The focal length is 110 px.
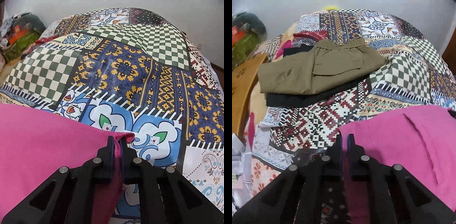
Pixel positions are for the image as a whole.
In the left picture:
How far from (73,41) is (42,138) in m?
0.18

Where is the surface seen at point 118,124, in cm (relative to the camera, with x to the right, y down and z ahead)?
(0.8, 1.6, 13.5)

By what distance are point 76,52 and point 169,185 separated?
0.664 ft

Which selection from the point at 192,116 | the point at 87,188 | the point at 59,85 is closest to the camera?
the point at 87,188

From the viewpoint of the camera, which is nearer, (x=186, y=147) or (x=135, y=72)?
(x=186, y=147)

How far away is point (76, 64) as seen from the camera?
150mm

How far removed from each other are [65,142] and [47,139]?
0.066 ft

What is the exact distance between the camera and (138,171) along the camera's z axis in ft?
0.22

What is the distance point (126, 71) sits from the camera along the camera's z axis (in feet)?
0.49

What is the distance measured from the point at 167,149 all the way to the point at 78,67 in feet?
0.56

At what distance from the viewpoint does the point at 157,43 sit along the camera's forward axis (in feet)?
0.68

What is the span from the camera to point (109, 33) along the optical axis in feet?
0.60

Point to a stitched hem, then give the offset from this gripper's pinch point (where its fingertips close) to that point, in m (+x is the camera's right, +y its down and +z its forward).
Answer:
(125, 136), offset (0.009, -0.013, -0.017)

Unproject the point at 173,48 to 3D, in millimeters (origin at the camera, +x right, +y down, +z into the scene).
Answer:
(145, -154, 189)

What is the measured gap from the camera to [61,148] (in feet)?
0.29

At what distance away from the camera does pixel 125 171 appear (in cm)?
6.7

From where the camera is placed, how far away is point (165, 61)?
0.19 m

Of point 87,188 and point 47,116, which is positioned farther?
point 47,116
